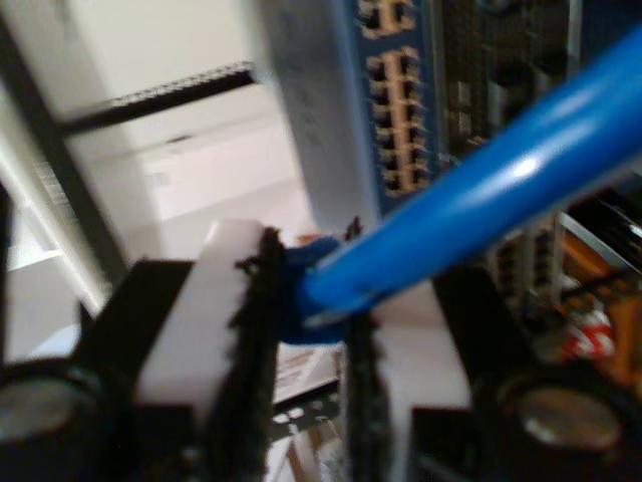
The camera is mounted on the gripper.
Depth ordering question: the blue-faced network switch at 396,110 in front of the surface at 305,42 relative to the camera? yes
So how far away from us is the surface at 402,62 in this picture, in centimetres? about 35.3 centimetres
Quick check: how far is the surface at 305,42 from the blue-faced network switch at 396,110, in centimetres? about 11.4 centimetres
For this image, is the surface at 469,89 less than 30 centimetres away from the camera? no
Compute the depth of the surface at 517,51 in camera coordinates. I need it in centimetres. about 34.5 centimetres
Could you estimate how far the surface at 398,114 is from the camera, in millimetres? about 375 millimetres
